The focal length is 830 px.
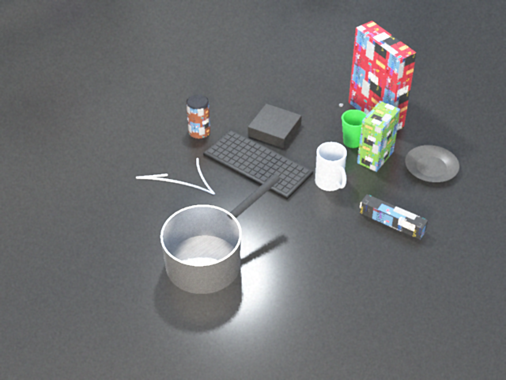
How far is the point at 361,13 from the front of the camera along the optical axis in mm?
2957

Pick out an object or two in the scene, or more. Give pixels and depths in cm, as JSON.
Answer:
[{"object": "cup", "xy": [352, 127], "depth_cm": 239.4}]

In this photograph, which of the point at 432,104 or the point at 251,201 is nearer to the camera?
the point at 251,201

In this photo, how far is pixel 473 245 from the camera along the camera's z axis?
2193 mm

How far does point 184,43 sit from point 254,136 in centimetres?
53.9

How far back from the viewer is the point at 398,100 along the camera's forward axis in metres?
2.415

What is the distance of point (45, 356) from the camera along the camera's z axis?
1958mm

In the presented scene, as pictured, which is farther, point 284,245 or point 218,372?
point 284,245

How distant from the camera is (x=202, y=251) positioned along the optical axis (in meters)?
2.178

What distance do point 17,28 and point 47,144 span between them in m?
0.631

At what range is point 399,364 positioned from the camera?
1.939 meters

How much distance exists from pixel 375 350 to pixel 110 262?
714 millimetres

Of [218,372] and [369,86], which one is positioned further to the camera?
[369,86]

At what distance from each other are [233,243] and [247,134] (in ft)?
1.471

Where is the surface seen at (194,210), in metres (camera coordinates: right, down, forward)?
(-0.150, 0.054, 2.149)

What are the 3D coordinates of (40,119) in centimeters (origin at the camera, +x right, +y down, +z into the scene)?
(-65.2, -21.5, 255.6)

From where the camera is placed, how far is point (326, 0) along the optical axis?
301.5 cm

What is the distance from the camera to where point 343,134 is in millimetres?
2451
